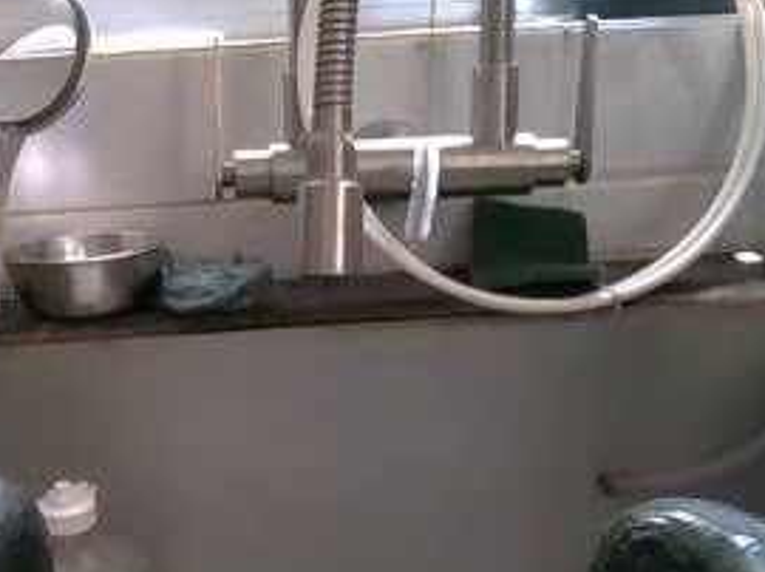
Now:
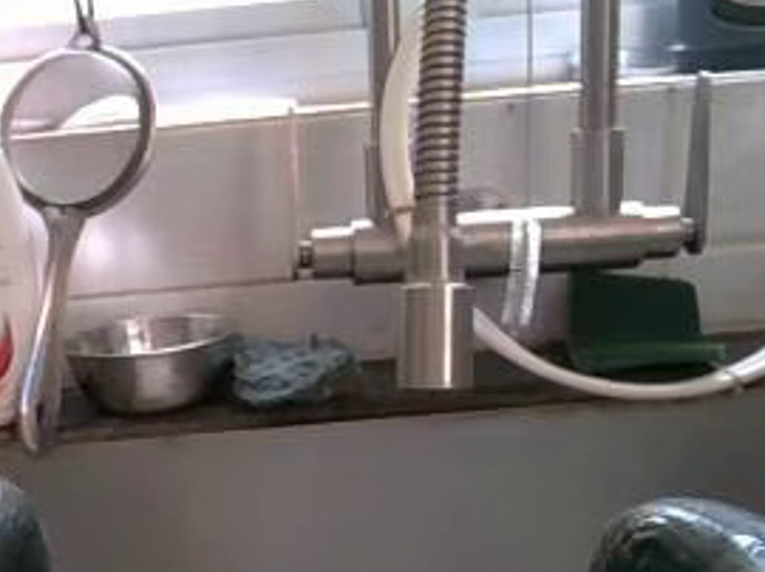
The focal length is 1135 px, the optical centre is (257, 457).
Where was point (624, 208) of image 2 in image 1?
[518, 139]
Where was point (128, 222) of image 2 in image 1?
[65, 143]
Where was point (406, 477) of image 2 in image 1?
[318, 383]
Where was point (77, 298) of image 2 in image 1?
[17, 214]
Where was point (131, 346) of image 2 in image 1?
[66, 256]
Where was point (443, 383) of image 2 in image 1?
[335, 269]
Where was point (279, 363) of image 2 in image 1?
[202, 275]
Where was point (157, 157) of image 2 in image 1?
[92, 81]
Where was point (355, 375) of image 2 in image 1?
[272, 287]
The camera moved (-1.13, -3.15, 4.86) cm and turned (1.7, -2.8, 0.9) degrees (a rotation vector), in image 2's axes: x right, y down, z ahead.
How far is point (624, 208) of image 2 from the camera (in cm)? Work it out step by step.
Same point in image 1: (518, 139)
Lens distortion: small
Corrected for the turn = (518, 139) rotated by (-1.7, 2.8, -0.9) degrees = (570, 167)
Parallax in x = 570 − 624 = -54 px
Pixels from centre = 570 − 257 = 313 px
Depth = (focal length × move right − pixels from centre × move ahead) / parallax = (1135 × (-1.13) − 313 × 4.86) / (-54) = (-1282.55 − 1521.18) / (-54) = -2803.73 / (-54) = 51.9 cm
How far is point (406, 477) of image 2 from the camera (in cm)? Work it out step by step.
Same point in image 1: (318, 383)
Lens distortion: small
Corrected for the turn = (318, 383) rotated by (-1.7, 2.8, -0.9) degrees = (373, 415)
Parallax in y = 415 − 477 = -62 px
Pixels from centre = 415 − 457 = -42 px
Depth = (focal length × move down − pixels from centre × move ahead) / parallax = (1135 × (-3.15) − (-42) × 4.86) / (-62) = (-3575.25 − (-204.12)) / (-62) = -3371.13 / (-62) = 54.4 cm
